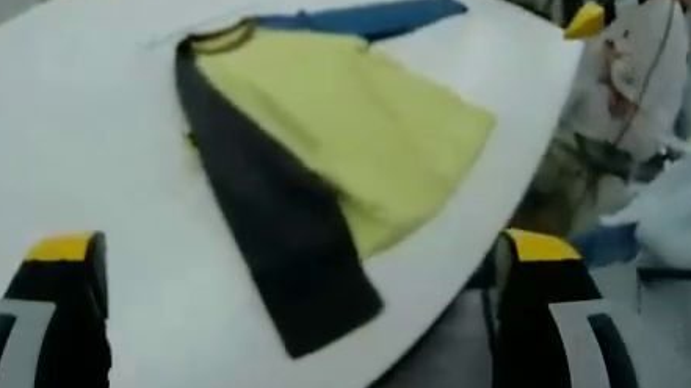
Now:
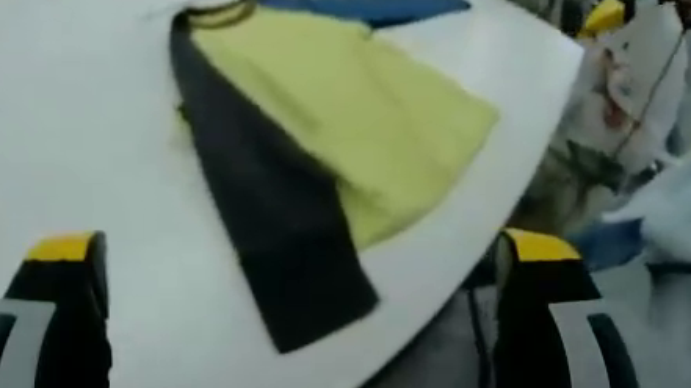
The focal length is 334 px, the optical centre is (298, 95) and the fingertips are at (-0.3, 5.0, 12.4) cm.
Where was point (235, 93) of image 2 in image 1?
[239, 116]
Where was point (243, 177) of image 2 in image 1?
[244, 197]
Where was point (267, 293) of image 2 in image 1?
[277, 303]
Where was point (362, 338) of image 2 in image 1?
[368, 342]
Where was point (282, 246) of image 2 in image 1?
[283, 263]
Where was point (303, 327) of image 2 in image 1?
[311, 333]
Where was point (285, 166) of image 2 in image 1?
[289, 185]
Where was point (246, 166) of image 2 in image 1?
[252, 188]
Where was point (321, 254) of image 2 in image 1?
[320, 271]
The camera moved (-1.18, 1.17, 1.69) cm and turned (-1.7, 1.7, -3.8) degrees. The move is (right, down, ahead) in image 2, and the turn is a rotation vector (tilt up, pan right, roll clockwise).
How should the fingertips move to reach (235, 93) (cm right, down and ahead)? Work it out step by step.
Same point in image 1: (239, 116)
Lens distortion: small
With the camera's turn undone = (239, 116) rotated by (1.7, -1.7, 3.8) degrees = (228, 102)
Disparity in y = 102 - 93 = 9 px, too small to triangulate
Estimated depth ≈ 37.0 cm
Right of the camera = (x - centre x) * depth / focal length = (235 - 298) * 37.0 / 334 = -7.0 cm
Down from the camera = (y - centre y) * depth / focal length = (93 - 95) * 37.0 / 334 = -0.2 cm
Offset = (right, down, depth) - fingertips = (-7.0, -0.2, 37.0) - (-0.3, 5.0, 12.4) = (-6.7, -5.2, 24.6) cm
Would the fingertips close on that exact spot? no
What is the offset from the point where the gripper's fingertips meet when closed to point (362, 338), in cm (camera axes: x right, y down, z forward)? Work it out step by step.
Same point in image 1: (368, 342)
Lens distortion: too large to triangulate
Estimated depth ≈ 19.4 cm
Right of the camera ≈ 4.7 cm
Down from the camera ≈ 18.0 cm
Offset = (right, down, depth) - fingertips = (4.7, 18.0, 19.4) - (-0.3, 5.0, 12.4) = (5.0, 13.0, 7.0) cm
Would the fingertips close on that exact spot? no
